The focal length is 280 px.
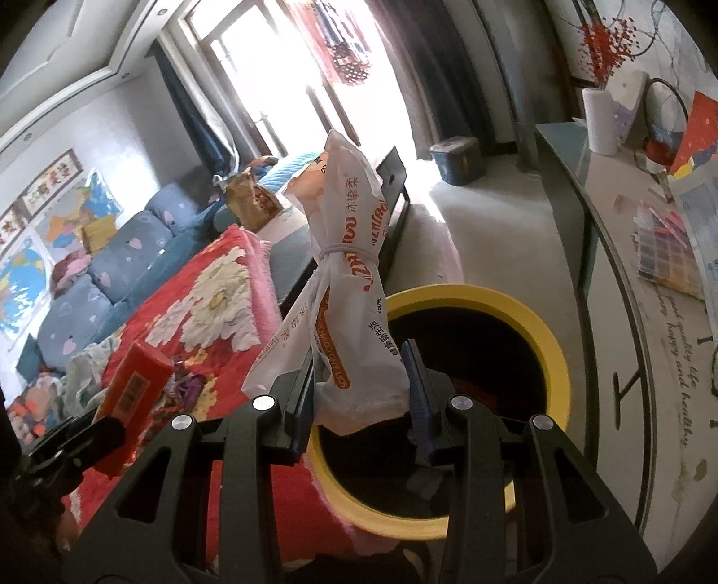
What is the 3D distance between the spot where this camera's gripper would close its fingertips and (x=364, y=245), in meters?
0.057

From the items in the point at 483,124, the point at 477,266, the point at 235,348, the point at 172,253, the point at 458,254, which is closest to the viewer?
the point at 235,348

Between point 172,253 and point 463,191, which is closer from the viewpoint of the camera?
point 463,191

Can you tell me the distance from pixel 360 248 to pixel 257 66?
291.0 centimetres

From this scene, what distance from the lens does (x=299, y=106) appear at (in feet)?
7.163

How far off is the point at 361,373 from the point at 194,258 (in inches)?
30.67

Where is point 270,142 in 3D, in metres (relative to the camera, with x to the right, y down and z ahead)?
(-0.918, -1.495, 2.507)

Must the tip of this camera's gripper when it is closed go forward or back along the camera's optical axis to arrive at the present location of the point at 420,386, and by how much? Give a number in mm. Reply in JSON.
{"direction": "back", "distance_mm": 43}

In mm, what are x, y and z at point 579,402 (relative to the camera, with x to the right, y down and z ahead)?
(582, 306, 504)

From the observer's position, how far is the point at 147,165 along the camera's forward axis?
2.345 meters

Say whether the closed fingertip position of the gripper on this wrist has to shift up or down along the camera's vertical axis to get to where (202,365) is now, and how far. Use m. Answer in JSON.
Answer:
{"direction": "down", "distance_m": 0.065}

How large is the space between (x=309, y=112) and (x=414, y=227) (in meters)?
1.703

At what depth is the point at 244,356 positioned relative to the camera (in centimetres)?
27.4

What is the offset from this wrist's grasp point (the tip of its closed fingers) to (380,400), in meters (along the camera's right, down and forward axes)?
(0.007, 0.006, -0.033)

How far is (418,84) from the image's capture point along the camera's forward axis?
4.743ft

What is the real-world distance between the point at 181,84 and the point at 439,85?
2509mm

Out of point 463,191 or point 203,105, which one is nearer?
point 463,191

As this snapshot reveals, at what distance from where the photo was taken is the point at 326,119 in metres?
2.142

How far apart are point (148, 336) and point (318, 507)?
0.535 m

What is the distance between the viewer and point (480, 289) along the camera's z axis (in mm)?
288

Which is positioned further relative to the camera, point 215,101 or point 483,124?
point 215,101

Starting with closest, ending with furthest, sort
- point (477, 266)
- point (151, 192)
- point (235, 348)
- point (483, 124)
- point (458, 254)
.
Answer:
point (235, 348)
point (477, 266)
point (458, 254)
point (483, 124)
point (151, 192)

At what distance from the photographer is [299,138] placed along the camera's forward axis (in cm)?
245.6

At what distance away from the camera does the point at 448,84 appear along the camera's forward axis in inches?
53.24

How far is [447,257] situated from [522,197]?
1.941ft

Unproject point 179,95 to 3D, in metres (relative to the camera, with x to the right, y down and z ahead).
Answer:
(-1.844, -1.956, 1.891)

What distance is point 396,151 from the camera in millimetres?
1425
